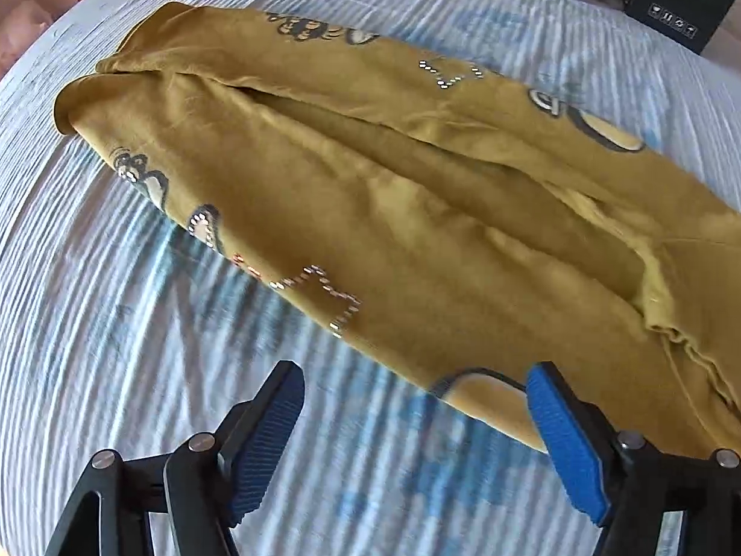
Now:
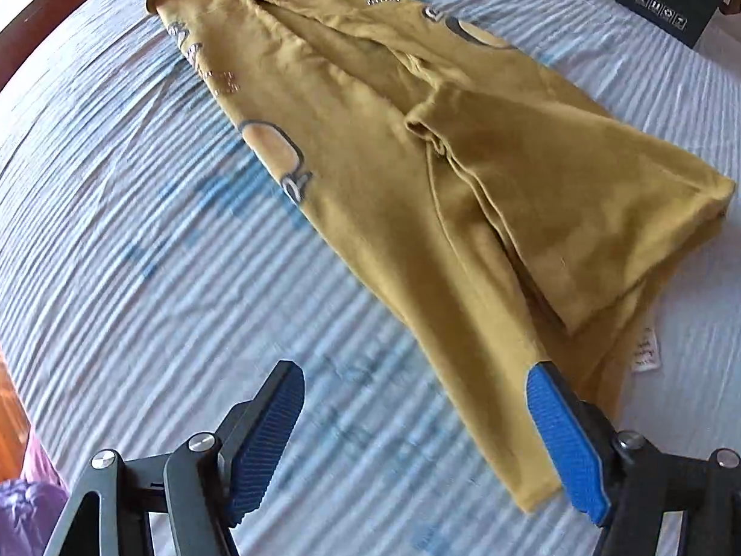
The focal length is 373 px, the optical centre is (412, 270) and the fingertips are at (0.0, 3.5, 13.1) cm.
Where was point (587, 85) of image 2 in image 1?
[692, 167]
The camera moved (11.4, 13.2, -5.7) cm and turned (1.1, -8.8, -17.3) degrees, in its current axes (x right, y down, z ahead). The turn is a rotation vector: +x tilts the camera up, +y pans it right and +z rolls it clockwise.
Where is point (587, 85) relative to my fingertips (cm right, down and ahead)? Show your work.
Match in image 1: (692, 167)
Lens distortion: too large to triangulate
Estimated depth ≈ 22.9 cm
Right of the camera ≈ 12.9 cm
Down from the camera ≈ -13.6 cm
From the fingertips = (right, down, depth) − fingertips = (12.9, -13.6, 22.9) − (0.0, 3.5, 13.1) = (12.9, -17.1, 9.8) cm
Would closing now pinch that exact spot? no
